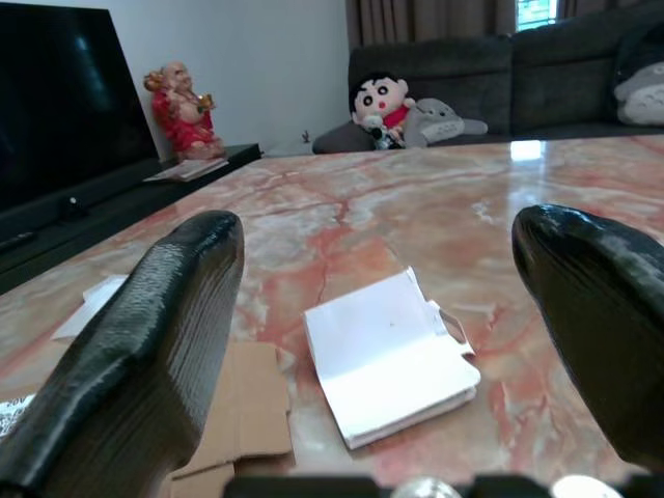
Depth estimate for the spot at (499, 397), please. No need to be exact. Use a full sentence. Seen from the camera, the spot at (499, 397) lies at a depth of 0.25 metres.
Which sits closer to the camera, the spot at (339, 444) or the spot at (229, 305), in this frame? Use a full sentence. Comparing the spot at (339, 444) and the spot at (229, 305), the smaller distance from the camera belongs to the spot at (229, 305).
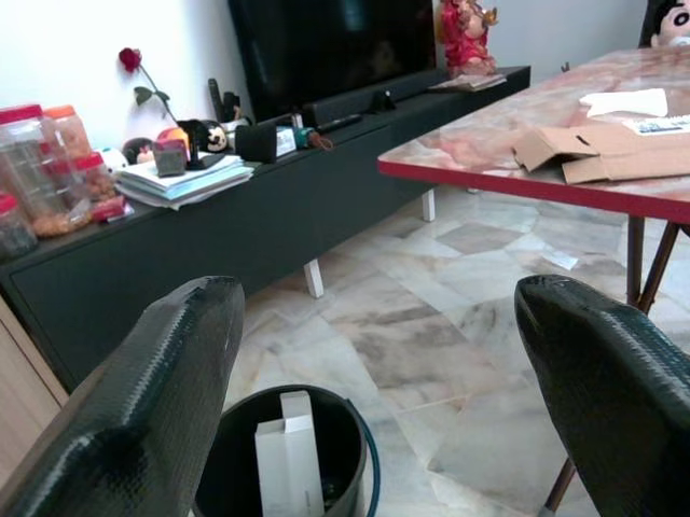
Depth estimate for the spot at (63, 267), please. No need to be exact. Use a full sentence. Seen from the camera, the spot at (63, 267) lies at a depth of 0.88 metres.
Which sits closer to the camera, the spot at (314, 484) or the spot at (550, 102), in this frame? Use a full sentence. Comparing the spot at (314, 484) and the spot at (550, 102), the smaller distance from the camera belongs to the spot at (550, 102).
